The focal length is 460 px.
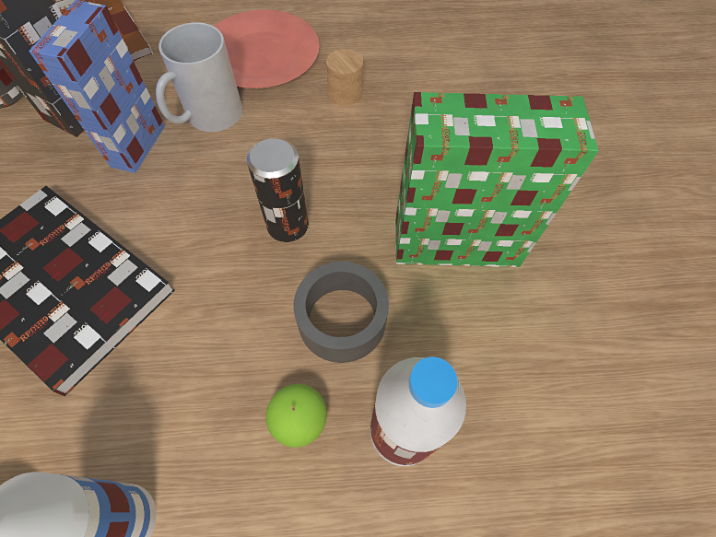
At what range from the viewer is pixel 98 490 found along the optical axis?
0.356m

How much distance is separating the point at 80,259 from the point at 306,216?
0.268 m

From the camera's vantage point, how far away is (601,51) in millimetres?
759

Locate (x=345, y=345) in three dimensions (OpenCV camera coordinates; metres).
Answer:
(-0.013, 0.079, 0.470)

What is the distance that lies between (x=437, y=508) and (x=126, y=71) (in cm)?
60.5

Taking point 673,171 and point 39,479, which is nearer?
point 39,479

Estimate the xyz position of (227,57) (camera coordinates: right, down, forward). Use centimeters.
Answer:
(-17.0, -27.5, 60.4)

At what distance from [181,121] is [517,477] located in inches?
23.61

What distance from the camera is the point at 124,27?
75.4cm

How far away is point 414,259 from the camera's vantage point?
557 millimetres

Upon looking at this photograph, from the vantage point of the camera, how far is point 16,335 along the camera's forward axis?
0.499 meters

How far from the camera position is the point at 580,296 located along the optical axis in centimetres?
55.2

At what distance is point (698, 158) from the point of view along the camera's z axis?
0.653 meters

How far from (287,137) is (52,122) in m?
0.338

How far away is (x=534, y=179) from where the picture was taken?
41.9cm

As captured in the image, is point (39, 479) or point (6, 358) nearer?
point (39, 479)

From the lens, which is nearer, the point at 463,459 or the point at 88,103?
the point at 463,459
